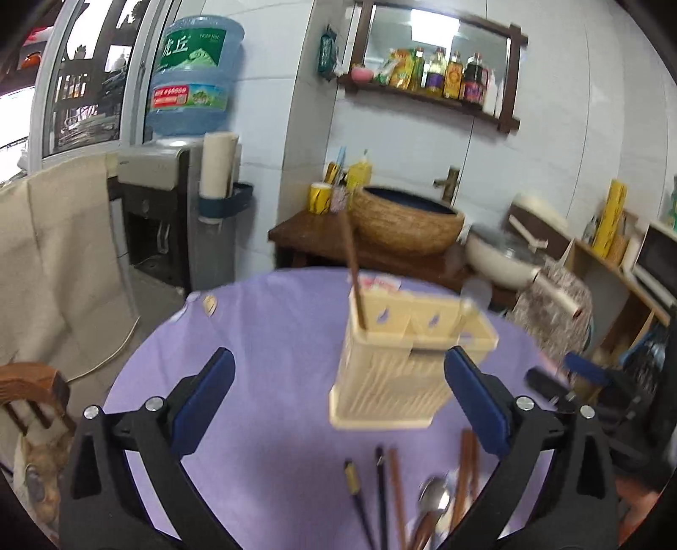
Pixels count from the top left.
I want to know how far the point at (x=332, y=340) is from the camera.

15.6 in

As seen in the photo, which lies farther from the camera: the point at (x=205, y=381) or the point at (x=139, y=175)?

The point at (x=139, y=175)

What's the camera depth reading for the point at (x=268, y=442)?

9.2 in

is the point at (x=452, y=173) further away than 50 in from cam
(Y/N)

N

